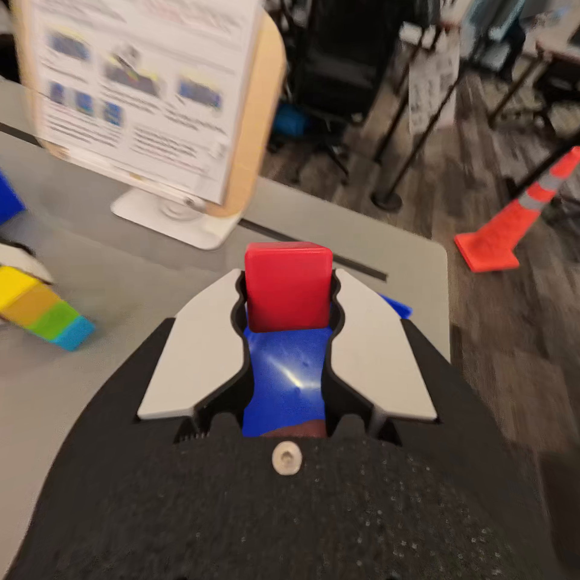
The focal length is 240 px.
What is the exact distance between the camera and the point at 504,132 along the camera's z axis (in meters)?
3.024

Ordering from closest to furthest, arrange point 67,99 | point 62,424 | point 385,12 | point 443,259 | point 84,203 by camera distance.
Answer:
point 62,424 → point 67,99 → point 84,203 → point 443,259 → point 385,12

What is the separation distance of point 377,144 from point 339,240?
2.281 m

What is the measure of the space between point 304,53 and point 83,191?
4.724 feet

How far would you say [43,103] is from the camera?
33.7cm

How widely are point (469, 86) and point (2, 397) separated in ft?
18.906

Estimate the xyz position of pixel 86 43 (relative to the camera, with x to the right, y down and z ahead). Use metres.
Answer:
(-0.249, -0.303, 0.298)

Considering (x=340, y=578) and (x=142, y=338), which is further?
(x=142, y=338)

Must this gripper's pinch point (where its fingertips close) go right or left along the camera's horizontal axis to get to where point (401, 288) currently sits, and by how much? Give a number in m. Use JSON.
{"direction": "right", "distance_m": 0.229}

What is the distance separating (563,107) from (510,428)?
517.1 cm

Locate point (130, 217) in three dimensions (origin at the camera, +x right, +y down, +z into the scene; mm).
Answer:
(-308, -140, 470)

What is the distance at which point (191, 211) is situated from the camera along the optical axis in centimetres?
49.6

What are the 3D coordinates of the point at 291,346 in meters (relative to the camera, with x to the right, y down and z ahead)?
(0.002, 0.090, 0.392)

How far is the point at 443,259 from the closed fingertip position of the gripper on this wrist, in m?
0.555

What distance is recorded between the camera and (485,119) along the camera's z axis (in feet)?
10.336

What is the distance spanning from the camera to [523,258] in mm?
1752

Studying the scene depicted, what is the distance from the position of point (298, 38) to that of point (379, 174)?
1055mm

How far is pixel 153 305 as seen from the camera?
39.0cm

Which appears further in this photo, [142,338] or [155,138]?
[142,338]

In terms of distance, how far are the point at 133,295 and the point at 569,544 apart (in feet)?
5.488

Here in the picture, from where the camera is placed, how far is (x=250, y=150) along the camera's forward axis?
31.9 cm

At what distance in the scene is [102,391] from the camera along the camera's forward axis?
0.065 meters

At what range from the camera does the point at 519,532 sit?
43mm

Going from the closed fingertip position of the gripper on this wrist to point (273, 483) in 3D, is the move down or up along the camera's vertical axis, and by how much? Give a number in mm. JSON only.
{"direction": "down", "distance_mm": 46}

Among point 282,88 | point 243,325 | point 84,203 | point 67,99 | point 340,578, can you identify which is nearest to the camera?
point 340,578

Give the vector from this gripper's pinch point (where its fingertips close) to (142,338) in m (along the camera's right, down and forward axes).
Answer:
(-0.218, 0.082, 0.216)

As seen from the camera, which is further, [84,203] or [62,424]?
[84,203]
